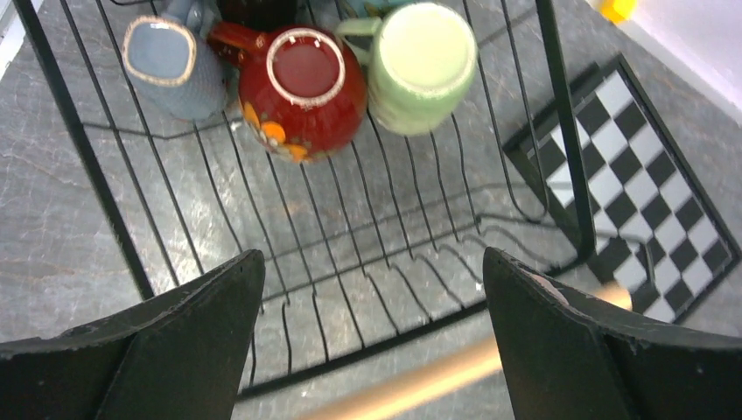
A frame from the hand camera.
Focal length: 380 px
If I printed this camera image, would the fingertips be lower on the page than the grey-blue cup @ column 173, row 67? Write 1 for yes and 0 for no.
1.
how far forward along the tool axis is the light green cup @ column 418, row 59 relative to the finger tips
The axial distance from the jaws to the light green cup @ column 418, row 59 is 0.182 m.
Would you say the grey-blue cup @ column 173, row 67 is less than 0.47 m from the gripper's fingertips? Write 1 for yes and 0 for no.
1
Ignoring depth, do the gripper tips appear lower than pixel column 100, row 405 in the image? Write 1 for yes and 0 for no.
0.
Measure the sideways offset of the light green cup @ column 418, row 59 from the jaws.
The left/right displacement of the light green cup @ column 418, row 59 relative to the tool tip is 0.034 m to the right.
